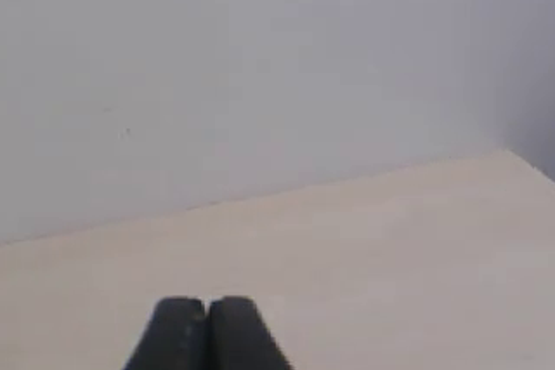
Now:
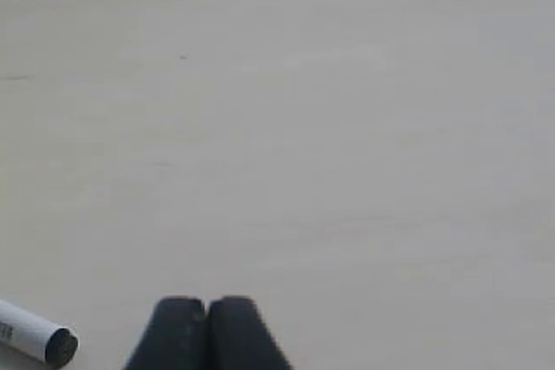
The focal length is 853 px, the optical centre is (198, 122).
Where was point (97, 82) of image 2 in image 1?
[63, 358]
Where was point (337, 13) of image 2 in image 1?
[297, 265]
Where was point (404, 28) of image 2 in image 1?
[363, 282]
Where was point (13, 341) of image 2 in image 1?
out of view
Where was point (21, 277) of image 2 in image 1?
out of view
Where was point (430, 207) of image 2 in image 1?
out of view
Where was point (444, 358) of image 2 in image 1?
out of view
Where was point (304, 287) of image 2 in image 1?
out of view
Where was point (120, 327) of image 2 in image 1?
out of view
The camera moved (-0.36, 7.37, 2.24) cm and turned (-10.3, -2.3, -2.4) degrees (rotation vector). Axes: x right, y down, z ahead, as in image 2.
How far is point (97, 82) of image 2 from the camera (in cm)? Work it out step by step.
Same point in image 1: (63, 358)
Lens distortion: small
Corrected for the turn = (63, 358) rotated by (10.3, 2.3, 2.4) degrees = (95, 193)
Shift in y = 193 - 82 = 111 px
Pixels from centre = 193 - 122 = 71 px
Depth = (focal length × move down - pixels from centre × move ahead) / shift = (853 × 7.37 - 71 × 2.24) / 111 = (6286.61 - 159.04) / 111 = 6127.57 / 111 = 55.2 cm
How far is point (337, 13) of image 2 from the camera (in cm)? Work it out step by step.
Same point in image 1: (297, 265)
Lens distortion: small
Corrected for the turn = (297, 265) rotated by (10.3, 2.3, 2.4) degrees = (327, 115)
Shift in y = 115 - 13 = 102 px
Pixels from centre = 115 - 122 = -7 px
Depth = (focal length × move down - pixels from centre × move ahead) / shift = (853 × 7.37 - (-7) × 2.24) / 102 = (6286.61 - (-15.68)) / 102 = 6302.29 / 102 = 61.8 cm
